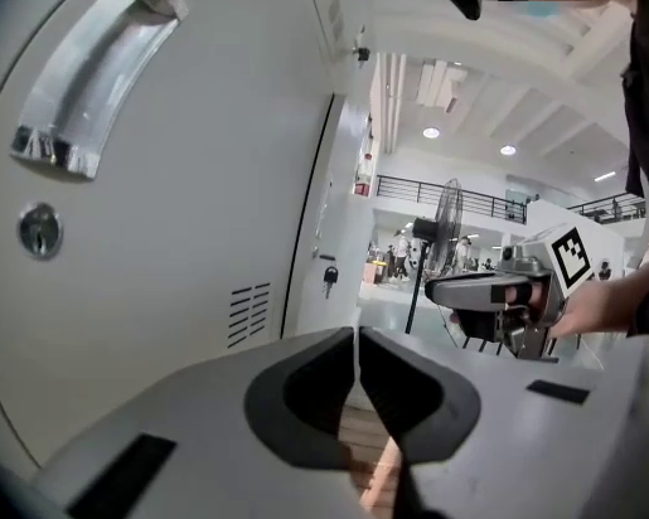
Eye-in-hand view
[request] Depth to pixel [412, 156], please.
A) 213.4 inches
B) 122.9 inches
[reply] A
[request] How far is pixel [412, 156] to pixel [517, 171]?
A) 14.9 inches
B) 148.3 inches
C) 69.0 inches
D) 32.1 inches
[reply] B
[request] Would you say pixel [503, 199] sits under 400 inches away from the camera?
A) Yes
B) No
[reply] A
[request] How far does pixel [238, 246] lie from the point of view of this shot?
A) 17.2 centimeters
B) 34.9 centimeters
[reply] A
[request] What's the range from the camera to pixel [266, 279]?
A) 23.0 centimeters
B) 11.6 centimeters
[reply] A
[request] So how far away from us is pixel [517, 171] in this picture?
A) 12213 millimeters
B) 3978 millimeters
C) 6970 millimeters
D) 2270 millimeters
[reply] B
